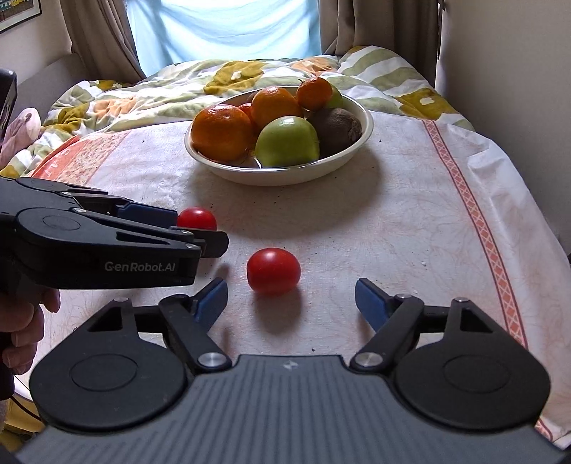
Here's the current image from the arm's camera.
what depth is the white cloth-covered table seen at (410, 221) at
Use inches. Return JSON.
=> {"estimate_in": 8.0}
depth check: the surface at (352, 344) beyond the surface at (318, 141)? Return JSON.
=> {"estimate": false}
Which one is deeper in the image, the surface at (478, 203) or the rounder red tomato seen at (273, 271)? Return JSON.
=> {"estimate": "surface at (478, 203)"}
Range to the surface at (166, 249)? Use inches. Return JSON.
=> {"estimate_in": 4.3}
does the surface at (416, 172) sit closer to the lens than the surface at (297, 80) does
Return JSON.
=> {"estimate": true}
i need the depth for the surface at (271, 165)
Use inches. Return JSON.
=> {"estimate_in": 8.5}
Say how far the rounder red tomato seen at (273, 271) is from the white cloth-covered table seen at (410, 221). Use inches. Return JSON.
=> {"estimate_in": 4.8}
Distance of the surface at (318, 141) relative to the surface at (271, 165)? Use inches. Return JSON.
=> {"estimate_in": 2.1}
